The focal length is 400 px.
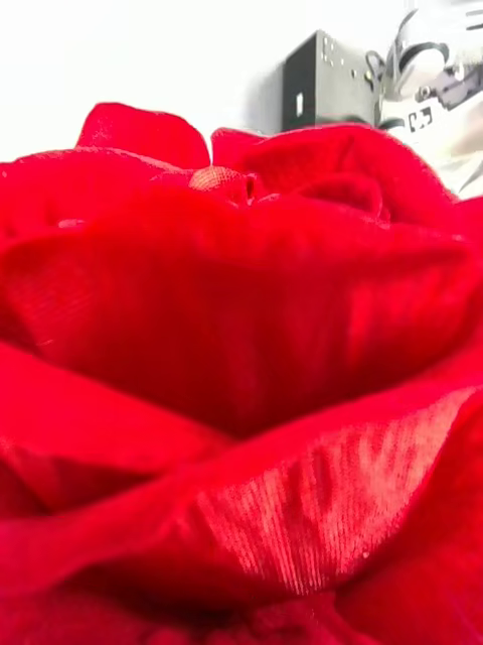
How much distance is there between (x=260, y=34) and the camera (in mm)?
1596

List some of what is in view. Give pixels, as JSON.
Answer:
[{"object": "red flower", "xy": [243, 353]}]

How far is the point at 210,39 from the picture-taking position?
1437 mm

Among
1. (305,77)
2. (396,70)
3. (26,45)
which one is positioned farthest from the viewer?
(305,77)

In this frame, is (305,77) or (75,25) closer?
(75,25)

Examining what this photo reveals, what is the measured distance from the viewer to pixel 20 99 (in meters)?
1.026

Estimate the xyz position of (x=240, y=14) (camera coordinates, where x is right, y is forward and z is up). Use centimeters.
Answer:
(1.8, 154.2, 121.9)

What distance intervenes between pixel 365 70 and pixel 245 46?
1.843 feet

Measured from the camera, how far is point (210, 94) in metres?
1.414

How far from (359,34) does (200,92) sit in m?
1.222

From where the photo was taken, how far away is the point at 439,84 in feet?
4.223

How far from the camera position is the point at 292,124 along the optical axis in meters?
1.537

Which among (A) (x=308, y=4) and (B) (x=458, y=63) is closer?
(B) (x=458, y=63)

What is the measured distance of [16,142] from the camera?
3.317 feet

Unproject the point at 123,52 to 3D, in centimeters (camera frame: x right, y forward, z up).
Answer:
(-35.3, 122.0, 84.5)

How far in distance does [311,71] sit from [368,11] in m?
1.052

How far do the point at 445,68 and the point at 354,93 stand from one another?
0.452 m

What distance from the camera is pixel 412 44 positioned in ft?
3.860
